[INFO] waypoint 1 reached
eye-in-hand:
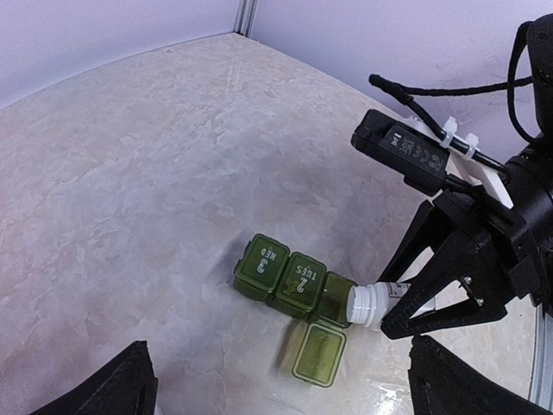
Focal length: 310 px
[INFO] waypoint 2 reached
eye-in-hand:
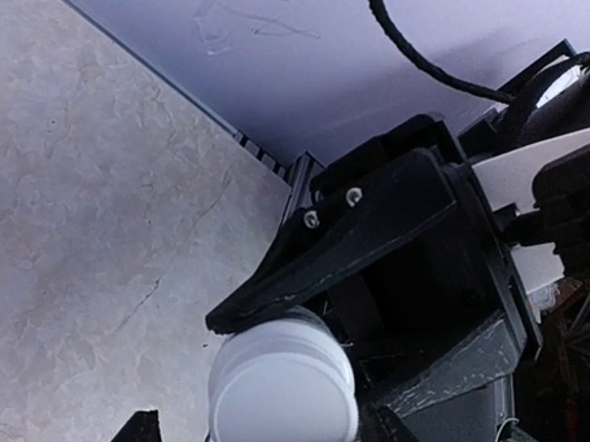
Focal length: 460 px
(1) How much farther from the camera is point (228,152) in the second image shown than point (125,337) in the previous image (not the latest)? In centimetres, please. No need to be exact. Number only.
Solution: 38
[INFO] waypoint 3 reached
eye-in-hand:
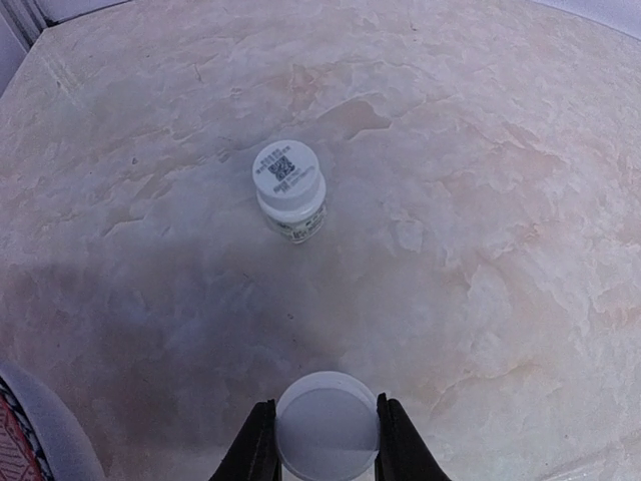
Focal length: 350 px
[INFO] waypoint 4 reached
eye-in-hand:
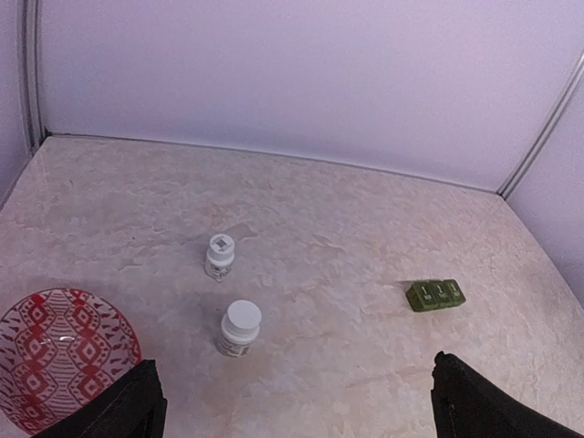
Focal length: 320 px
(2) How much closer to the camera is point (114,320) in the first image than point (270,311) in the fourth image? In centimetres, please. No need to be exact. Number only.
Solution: 16
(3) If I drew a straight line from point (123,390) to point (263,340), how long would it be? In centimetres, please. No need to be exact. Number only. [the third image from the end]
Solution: 29
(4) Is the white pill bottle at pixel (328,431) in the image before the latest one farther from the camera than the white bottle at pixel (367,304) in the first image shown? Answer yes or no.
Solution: no
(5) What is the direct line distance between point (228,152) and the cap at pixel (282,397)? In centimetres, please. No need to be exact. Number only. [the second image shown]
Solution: 49
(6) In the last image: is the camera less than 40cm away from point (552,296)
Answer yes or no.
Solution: no
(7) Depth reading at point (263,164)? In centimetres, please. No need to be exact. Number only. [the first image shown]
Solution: 32
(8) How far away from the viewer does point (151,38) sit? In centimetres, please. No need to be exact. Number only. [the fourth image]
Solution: 40
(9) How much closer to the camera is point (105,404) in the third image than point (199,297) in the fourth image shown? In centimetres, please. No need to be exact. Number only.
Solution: 18
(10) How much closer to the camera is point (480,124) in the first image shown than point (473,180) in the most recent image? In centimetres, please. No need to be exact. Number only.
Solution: 31
